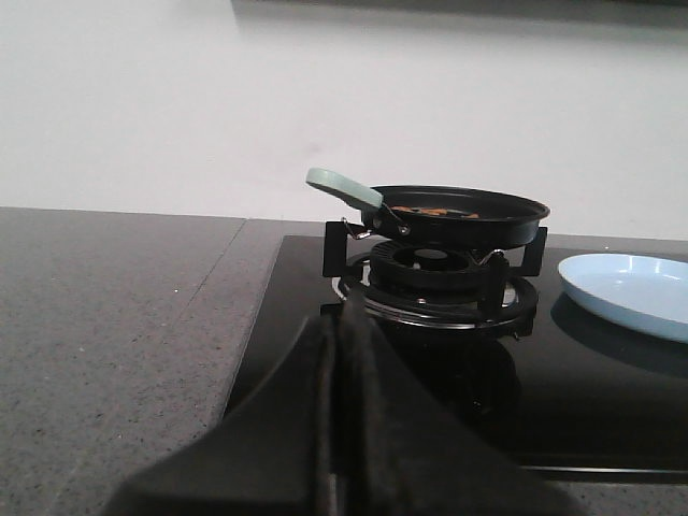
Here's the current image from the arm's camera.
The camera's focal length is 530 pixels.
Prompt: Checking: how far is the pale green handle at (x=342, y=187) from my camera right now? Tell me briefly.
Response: Its depth is about 349mm.

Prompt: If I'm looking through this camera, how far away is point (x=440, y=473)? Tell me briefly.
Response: 61mm or so.

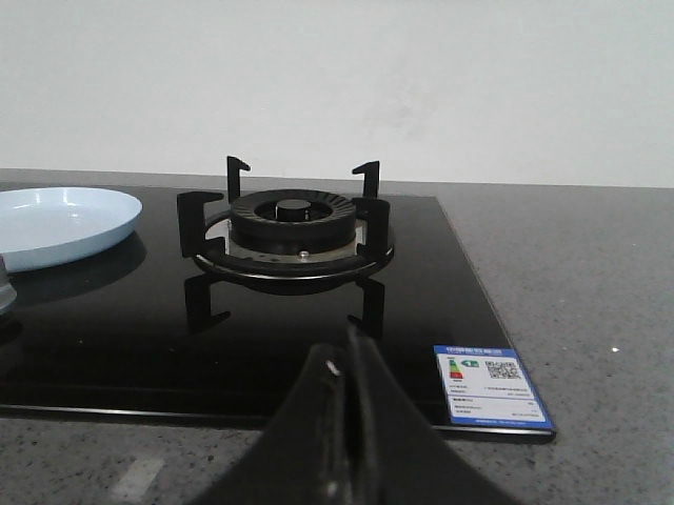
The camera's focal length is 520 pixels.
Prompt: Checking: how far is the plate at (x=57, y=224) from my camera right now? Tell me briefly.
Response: Its depth is about 481mm.

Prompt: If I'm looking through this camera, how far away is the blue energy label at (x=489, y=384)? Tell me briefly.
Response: 267mm or so.

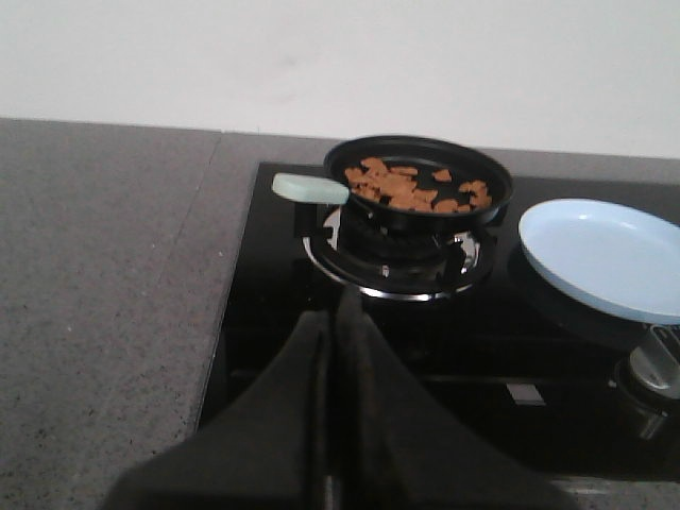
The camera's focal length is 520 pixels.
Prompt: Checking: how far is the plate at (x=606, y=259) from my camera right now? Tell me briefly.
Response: Its depth is about 511mm.

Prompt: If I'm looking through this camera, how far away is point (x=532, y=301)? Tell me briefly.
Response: 452mm or so.

